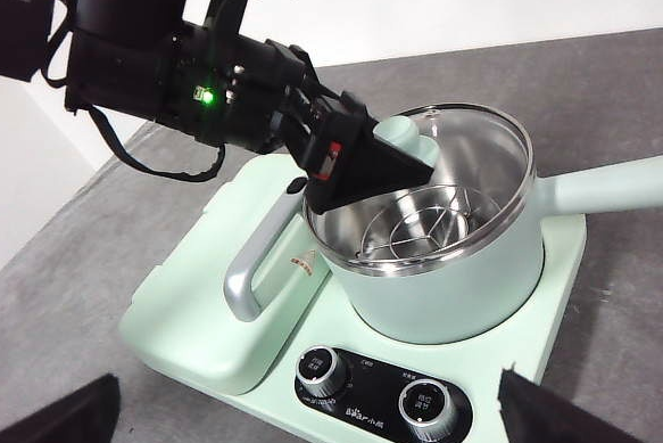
Is the gripper currently to the right of the mint-green small steamer at pixel column 447, row 285, so that it must move left? no
